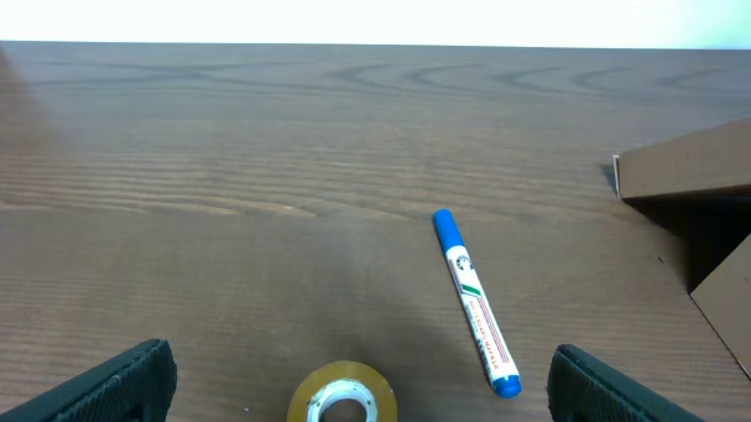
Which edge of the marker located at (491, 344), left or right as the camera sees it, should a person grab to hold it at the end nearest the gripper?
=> left
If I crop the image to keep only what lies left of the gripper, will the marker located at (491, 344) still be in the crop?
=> no
